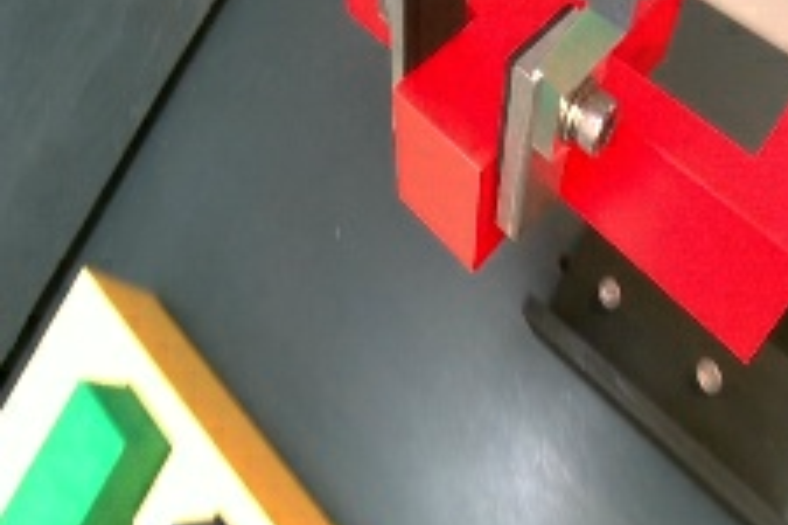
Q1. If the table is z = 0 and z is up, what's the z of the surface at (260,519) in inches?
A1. 2.1in

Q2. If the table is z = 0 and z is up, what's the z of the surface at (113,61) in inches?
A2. 1.2in

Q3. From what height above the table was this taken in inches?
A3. 10.9in

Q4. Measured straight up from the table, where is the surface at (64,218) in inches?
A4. 0.7in

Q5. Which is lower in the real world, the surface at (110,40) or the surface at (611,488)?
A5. The surface at (611,488)

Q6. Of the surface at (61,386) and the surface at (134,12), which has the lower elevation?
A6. The surface at (134,12)

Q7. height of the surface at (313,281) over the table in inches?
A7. 0.0in

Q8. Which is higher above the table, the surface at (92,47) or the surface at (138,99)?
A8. The surface at (92,47)

